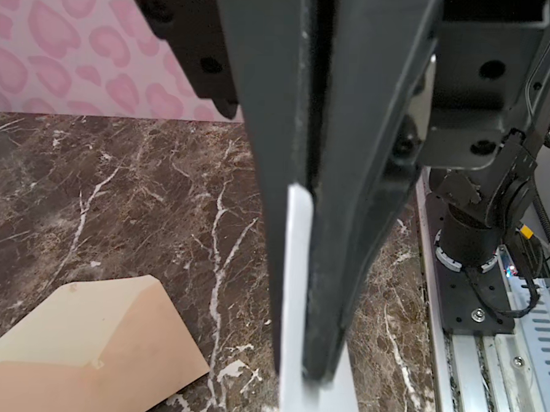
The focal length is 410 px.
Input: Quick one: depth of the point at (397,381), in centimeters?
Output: approximately 34.1 cm
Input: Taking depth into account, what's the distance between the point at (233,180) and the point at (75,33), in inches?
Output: approximately 13.9 in
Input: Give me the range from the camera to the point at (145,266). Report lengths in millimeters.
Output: approximately 480 mm
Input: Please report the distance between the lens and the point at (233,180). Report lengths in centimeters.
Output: approximately 58.1 cm
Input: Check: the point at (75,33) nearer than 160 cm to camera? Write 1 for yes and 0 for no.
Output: 1
